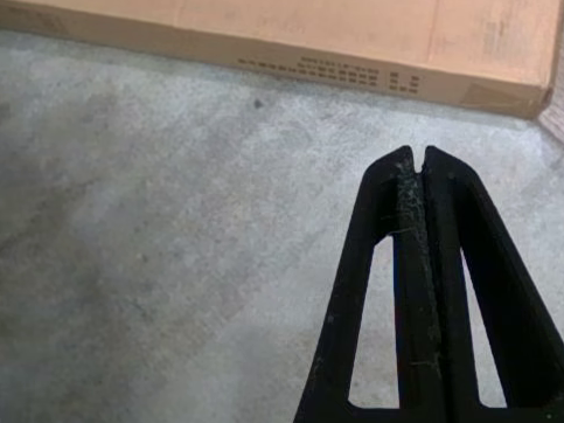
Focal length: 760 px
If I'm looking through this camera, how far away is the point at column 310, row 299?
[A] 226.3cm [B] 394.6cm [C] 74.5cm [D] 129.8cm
[C] 74.5cm
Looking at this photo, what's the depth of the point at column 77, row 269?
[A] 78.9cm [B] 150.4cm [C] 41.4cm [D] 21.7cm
[A] 78.9cm
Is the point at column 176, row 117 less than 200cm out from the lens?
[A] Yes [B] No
[A] Yes
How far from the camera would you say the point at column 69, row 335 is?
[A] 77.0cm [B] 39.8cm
[A] 77.0cm
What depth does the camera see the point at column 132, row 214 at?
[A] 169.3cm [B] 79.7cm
[B] 79.7cm
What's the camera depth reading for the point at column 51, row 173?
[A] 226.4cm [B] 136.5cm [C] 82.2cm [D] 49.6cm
[C] 82.2cm
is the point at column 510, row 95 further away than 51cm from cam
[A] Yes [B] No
[A] Yes
